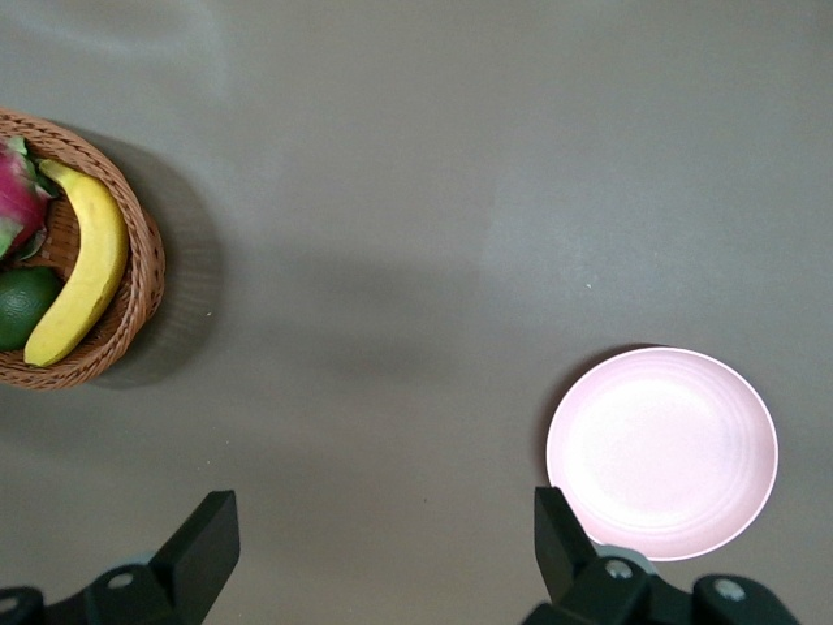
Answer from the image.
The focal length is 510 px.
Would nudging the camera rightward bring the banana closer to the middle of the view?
no
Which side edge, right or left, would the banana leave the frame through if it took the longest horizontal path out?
right
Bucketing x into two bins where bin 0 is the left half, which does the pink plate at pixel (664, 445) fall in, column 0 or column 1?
column 1
